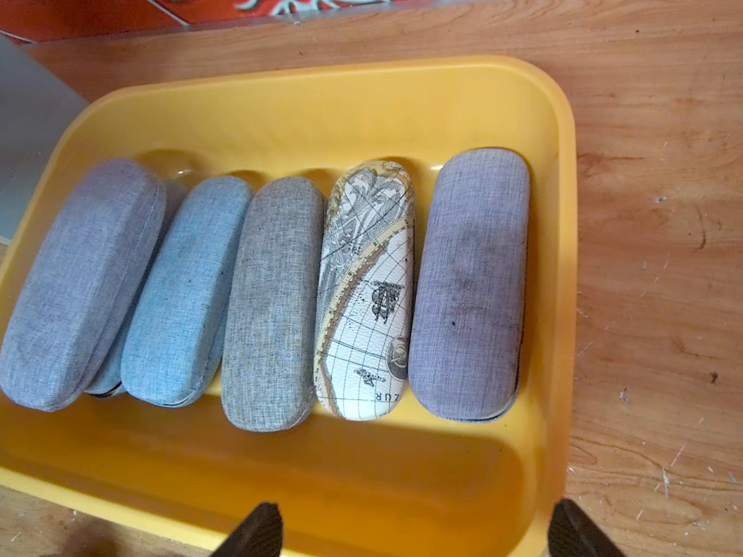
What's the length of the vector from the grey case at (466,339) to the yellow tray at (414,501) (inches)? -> Roughly 3.7 in.
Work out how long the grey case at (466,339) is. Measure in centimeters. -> Roughly 15.6 cm.
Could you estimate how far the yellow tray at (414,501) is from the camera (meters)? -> Roughly 0.214 m.
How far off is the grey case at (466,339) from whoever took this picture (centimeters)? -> Roughly 19.8 cm.
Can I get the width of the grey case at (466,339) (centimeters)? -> Roughly 6.0 cm.
